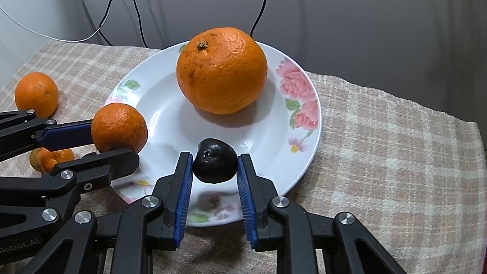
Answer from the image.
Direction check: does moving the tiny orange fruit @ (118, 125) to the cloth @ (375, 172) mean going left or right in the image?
right

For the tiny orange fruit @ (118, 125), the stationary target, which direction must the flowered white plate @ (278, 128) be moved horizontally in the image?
left

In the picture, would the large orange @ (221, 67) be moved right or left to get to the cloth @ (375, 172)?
right

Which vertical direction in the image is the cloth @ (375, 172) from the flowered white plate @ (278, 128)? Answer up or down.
down

